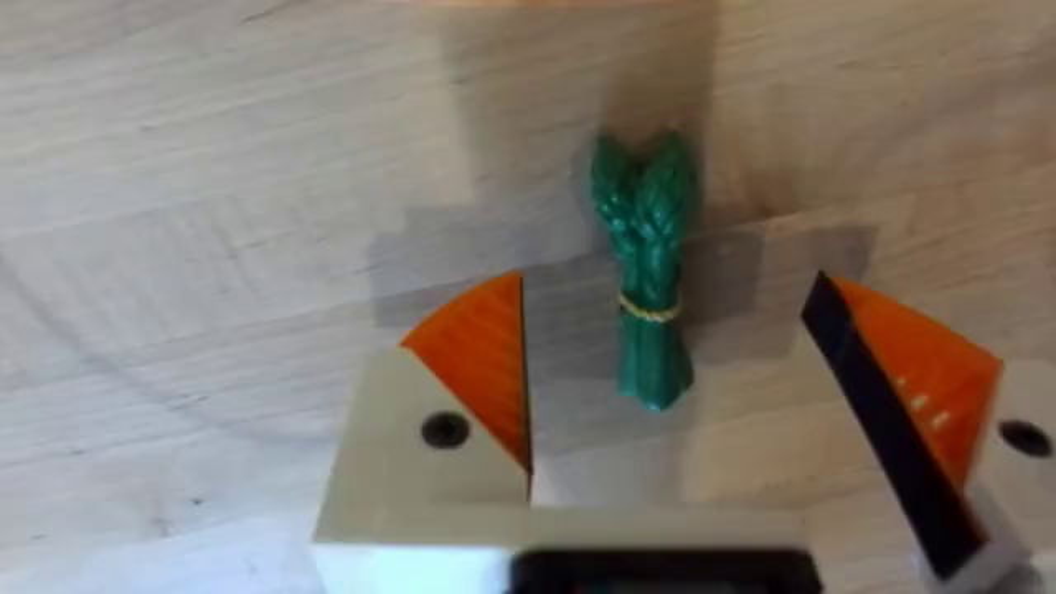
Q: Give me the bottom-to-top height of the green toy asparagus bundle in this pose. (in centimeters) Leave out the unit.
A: 2.8
